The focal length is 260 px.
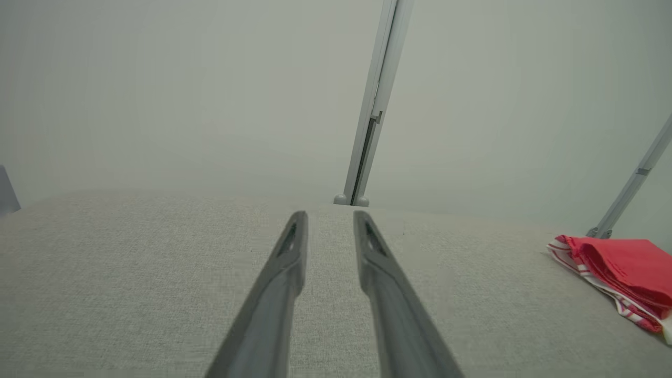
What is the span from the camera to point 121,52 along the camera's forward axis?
55.6 cm

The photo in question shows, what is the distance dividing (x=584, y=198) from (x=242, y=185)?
3.982 ft

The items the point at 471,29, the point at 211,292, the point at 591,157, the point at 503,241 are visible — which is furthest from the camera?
the point at 591,157

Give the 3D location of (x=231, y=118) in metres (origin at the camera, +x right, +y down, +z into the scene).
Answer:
(-0.272, -0.216, 0.658)

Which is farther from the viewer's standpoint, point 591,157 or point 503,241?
point 591,157

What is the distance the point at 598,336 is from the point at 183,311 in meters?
0.445

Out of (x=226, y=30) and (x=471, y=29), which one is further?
(x=471, y=29)

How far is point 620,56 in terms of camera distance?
2.288 ft

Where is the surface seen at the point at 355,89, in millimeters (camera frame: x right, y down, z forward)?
(46, -294, 669)

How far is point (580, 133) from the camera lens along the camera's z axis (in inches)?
31.68

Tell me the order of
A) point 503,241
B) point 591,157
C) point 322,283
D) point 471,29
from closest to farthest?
point 322,283 → point 503,241 → point 471,29 → point 591,157

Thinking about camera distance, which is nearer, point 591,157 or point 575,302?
point 575,302

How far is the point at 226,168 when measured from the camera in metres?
0.717

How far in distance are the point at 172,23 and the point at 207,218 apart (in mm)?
497

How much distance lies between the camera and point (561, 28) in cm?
64.7

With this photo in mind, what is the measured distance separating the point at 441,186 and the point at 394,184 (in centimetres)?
15.9

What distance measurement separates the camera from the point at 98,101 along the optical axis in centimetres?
59.3

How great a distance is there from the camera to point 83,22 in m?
0.517

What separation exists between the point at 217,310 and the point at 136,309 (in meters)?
0.067

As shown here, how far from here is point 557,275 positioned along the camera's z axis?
0.383 metres

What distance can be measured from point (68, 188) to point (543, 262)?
111.8 cm

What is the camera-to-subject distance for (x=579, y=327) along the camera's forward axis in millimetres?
290

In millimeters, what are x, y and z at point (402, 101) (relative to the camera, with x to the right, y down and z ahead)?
(176, -275, 696)
